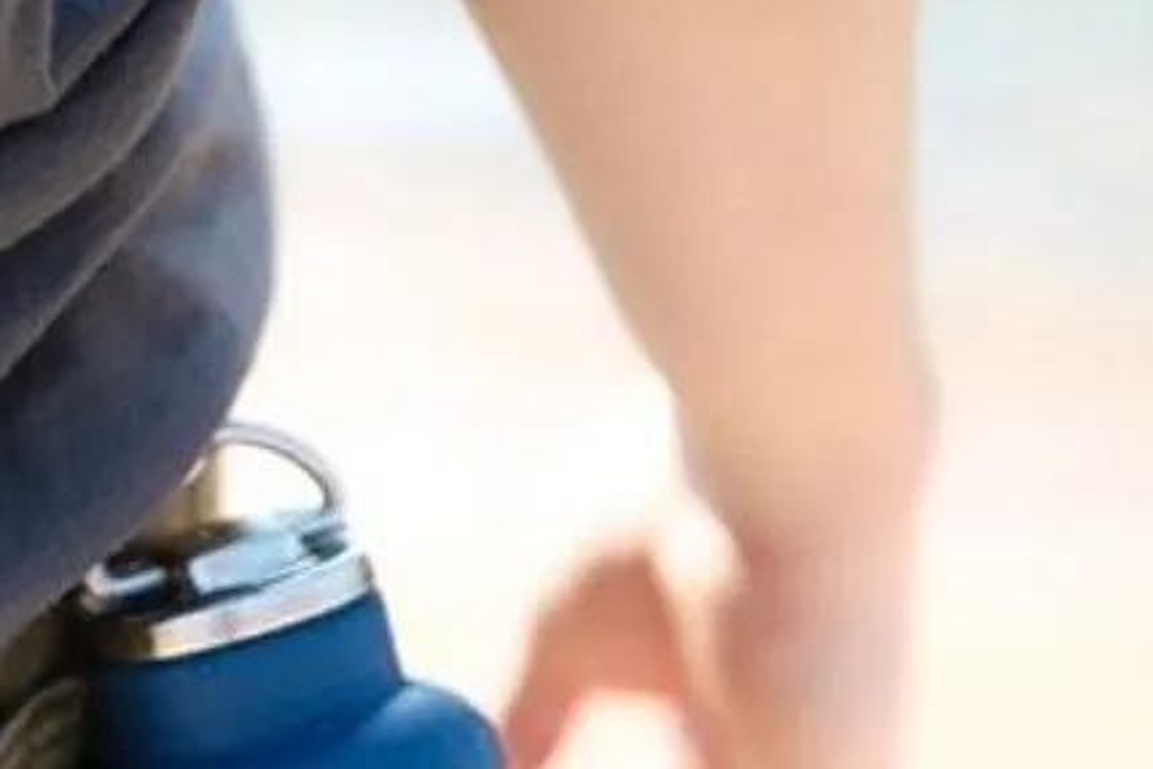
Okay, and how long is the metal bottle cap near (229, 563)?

5 cm.

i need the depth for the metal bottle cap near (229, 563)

108 cm.

